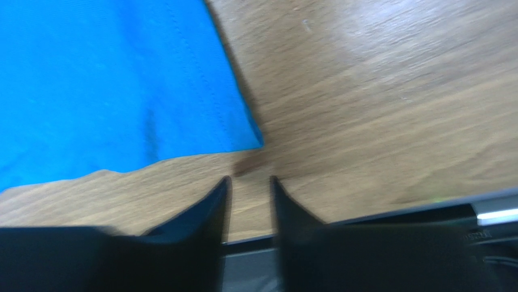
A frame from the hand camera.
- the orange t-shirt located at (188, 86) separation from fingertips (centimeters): no orange t-shirt in this image
